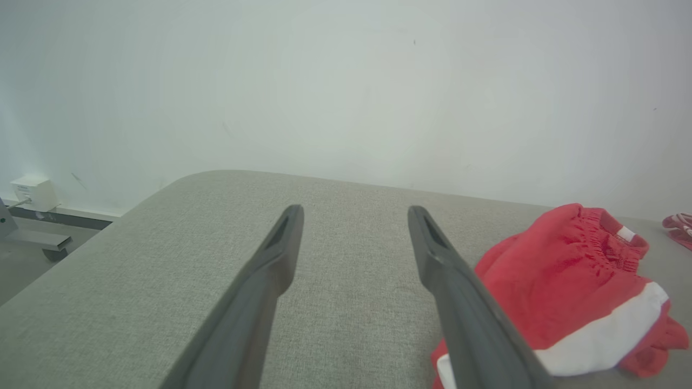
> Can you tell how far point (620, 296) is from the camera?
21.9 cm
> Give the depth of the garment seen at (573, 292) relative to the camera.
22.9 cm
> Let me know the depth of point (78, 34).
55.6 cm
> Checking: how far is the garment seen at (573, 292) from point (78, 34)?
99.7 cm
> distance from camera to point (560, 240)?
28.0 cm
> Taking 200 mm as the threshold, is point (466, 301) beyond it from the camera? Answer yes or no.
no
